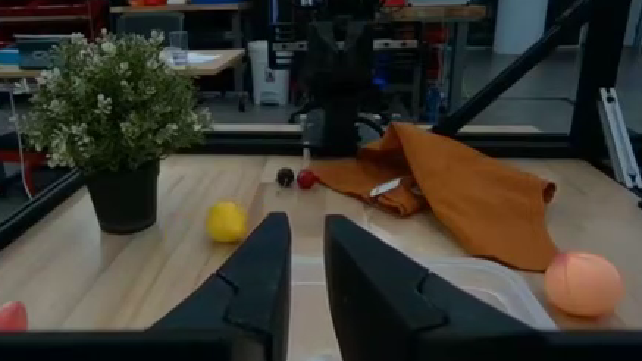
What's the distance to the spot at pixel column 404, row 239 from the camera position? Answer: I'd say 20.5 in.
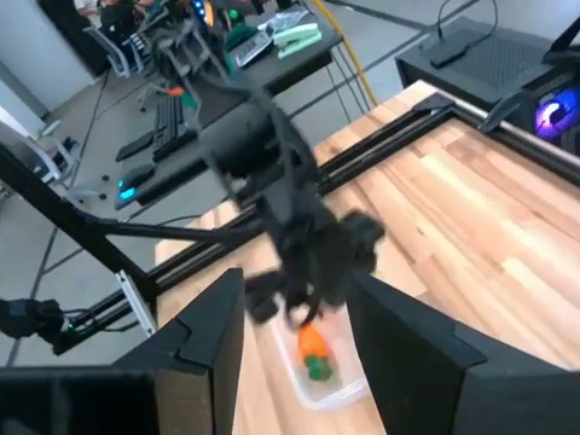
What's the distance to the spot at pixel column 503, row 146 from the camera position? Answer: I'd say 27.8 in.
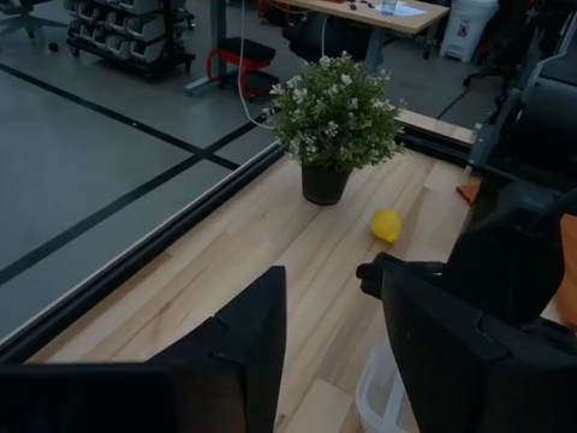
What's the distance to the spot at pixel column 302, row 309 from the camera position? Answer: I'd say 18.3 in.
